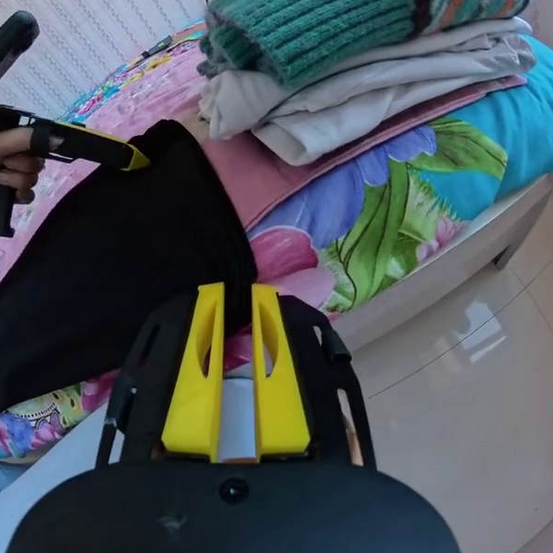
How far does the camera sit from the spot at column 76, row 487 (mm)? about 33 mm
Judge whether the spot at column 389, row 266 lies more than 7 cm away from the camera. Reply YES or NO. YES
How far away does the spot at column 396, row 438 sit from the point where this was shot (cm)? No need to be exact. about 47 cm
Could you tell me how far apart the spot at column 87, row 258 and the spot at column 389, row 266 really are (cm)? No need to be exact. about 24 cm
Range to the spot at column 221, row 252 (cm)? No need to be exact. about 16 cm
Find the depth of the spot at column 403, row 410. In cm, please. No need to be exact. about 50 cm
